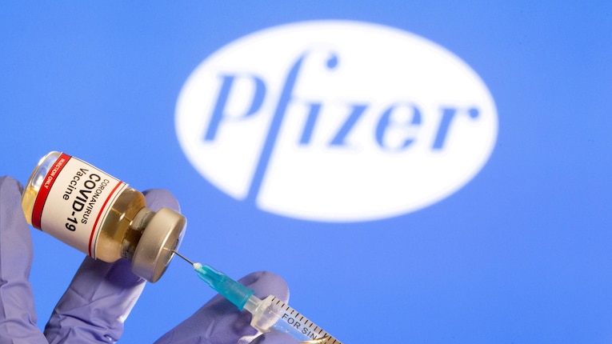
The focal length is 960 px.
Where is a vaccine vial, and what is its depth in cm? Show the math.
Location: (100, 215)
Edge pixels: (30, 178), (172, 254)
Size in pixels = √((172 − 30)² + (254 − 178)²) = 161 px
Real size ≈ 4.3 cm
Distance = focal length × real size ÷ size in pixels = 960 × 4.3 ÷ 161 = 25.6 cm
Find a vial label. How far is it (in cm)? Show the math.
Location: (75, 202)
Edge pixels: (65, 242), (86, 162)
Size in pixels = √((86 − 65)² + (242 − 162)²) = 83 px
Real size ≈ 2.2 cm
Distance = focal length × real size ÷ size in pixels = 960 × 2.2 ÷ 83 = 25.4 cm
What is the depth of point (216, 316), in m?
0.289
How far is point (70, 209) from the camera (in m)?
0.255
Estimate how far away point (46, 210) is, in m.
0.257
